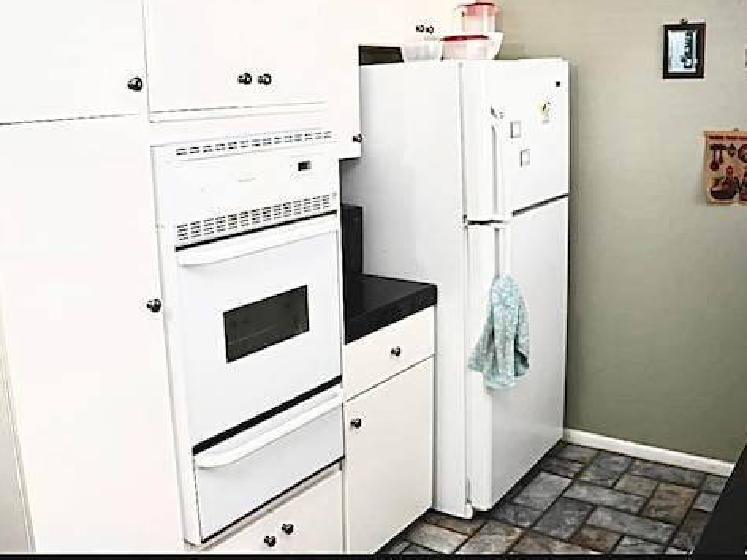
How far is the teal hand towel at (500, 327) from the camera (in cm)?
282.6
